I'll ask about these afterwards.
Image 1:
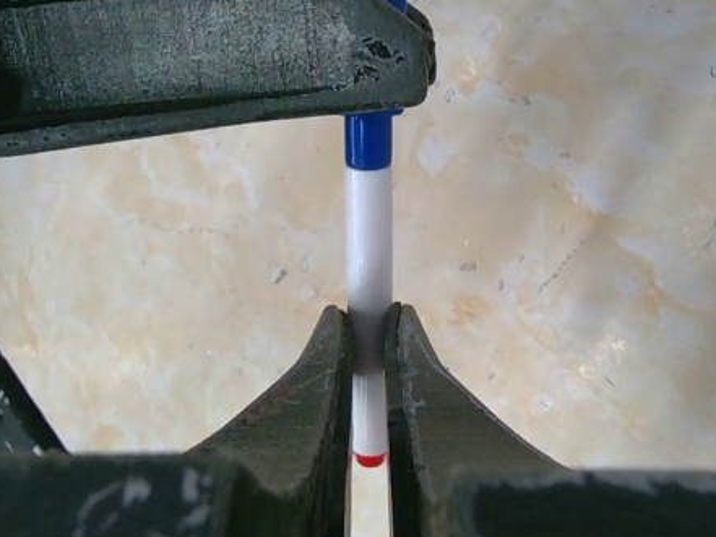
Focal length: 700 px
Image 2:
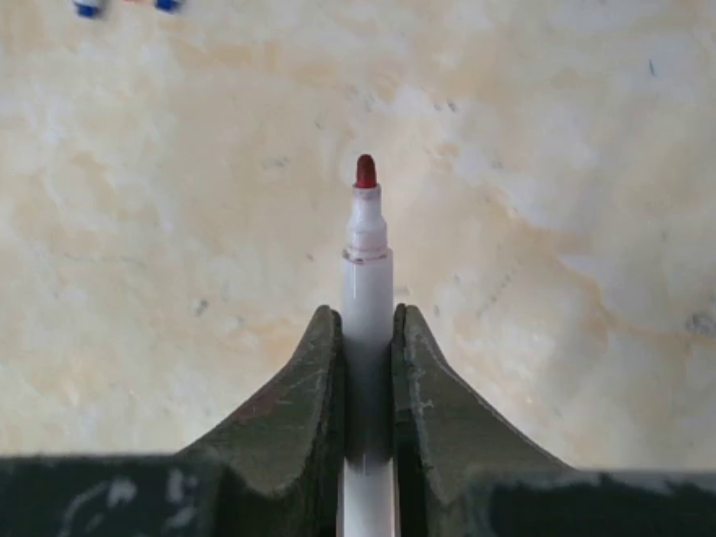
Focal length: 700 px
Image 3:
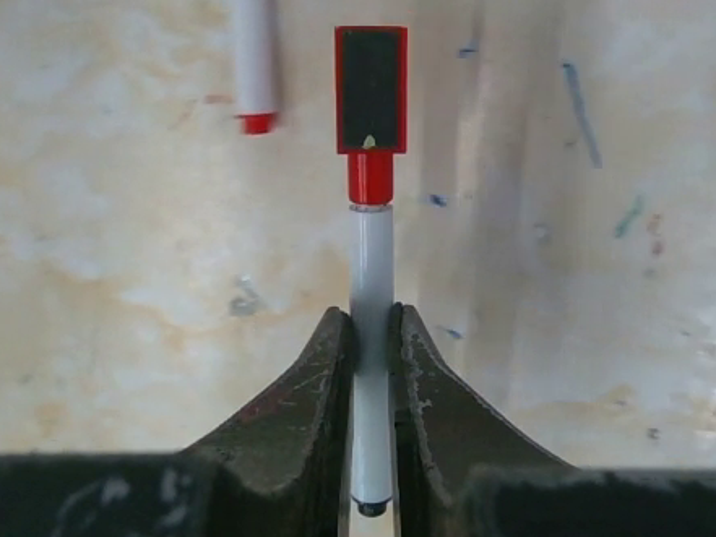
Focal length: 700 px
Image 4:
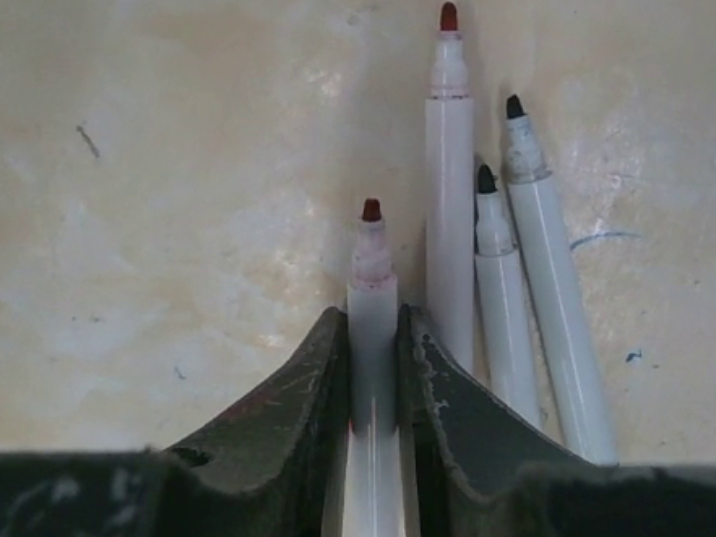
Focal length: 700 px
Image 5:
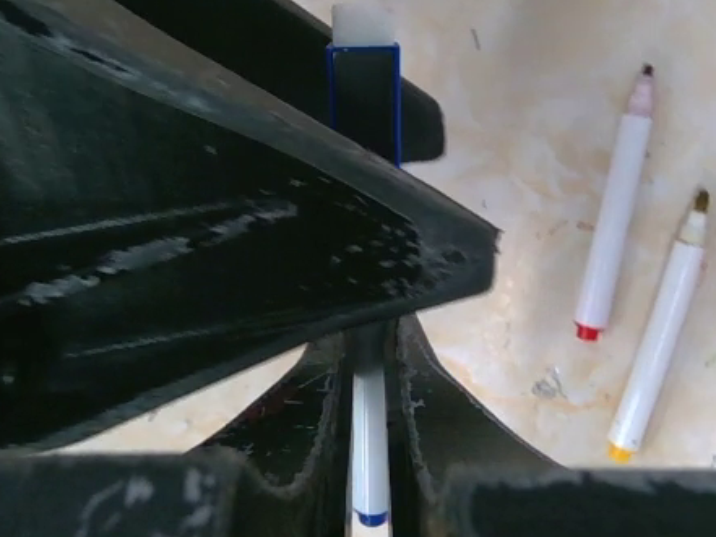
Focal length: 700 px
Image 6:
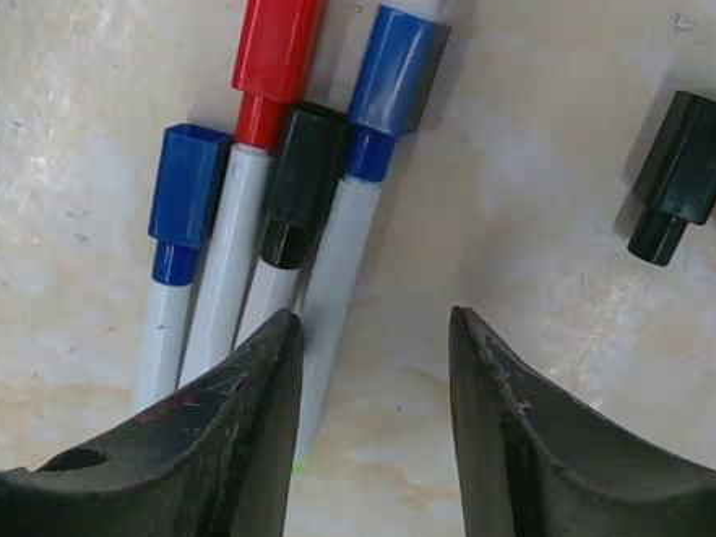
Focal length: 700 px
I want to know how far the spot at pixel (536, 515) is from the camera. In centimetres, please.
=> Roughly 6.3 cm
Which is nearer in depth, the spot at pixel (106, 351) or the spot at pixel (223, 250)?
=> The spot at pixel (223, 250)
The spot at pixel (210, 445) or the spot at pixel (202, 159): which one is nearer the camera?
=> The spot at pixel (210, 445)
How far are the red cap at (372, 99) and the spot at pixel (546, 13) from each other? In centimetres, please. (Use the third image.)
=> Roughly 5.1 cm
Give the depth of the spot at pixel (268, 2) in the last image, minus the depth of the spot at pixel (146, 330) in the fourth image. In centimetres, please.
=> -3.1 cm
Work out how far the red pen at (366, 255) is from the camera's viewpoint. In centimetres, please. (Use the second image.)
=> Roughly 11.7 cm
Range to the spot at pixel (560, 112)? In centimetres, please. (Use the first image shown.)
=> Roughly 21.5 cm
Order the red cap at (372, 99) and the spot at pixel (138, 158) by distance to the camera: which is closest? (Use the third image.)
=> The red cap at (372, 99)
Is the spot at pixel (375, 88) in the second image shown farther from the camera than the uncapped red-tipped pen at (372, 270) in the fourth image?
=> Yes
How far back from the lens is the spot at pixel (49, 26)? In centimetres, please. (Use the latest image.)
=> Roughly 14.7 cm
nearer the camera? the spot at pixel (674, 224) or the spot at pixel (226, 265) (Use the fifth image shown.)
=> The spot at pixel (226, 265)
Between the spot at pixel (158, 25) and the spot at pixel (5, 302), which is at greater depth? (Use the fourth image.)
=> The spot at pixel (5, 302)
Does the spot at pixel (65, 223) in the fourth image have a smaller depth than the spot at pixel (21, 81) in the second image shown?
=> Yes
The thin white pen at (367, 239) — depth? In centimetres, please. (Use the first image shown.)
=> Roughly 13.3 cm
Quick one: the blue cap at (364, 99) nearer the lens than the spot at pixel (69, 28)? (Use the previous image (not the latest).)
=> No
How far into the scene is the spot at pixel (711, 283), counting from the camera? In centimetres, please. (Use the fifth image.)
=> Roughly 20.9 cm
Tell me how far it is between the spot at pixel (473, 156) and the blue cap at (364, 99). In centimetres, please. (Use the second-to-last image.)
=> Roughly 11.6 cm
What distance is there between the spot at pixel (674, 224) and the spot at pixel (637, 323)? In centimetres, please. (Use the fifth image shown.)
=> Roughly 3.3 cm
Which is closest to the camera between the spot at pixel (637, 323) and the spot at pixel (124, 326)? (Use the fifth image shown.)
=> The spot at pixel (124, 326)
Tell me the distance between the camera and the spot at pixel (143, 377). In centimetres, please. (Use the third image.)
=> Roughly 21.6 cm
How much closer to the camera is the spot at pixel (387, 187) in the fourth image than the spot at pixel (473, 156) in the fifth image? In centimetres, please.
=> 9.2 cm
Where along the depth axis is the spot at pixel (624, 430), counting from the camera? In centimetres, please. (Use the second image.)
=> Roughly 18.5 cm
